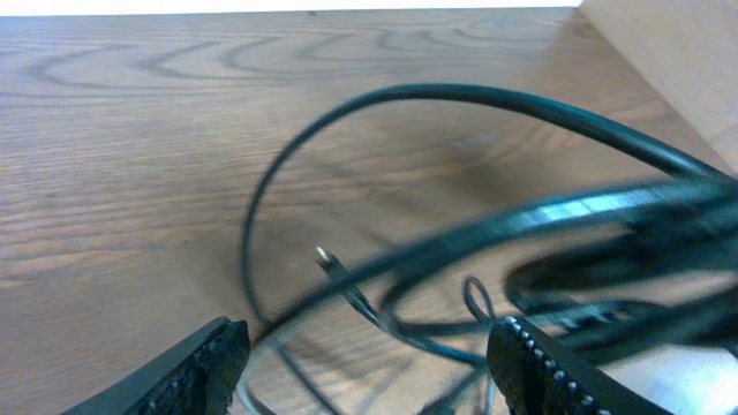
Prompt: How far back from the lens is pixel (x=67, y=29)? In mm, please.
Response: Depth: 455mm.

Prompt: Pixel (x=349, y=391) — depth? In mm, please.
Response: Approximately 334mm.

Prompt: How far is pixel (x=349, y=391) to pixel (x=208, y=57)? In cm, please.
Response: Around 44.2cm.

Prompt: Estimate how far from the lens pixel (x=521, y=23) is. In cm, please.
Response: Around 75.2cm.

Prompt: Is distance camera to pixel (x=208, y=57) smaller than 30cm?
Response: no

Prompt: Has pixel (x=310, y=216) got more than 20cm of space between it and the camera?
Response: yes

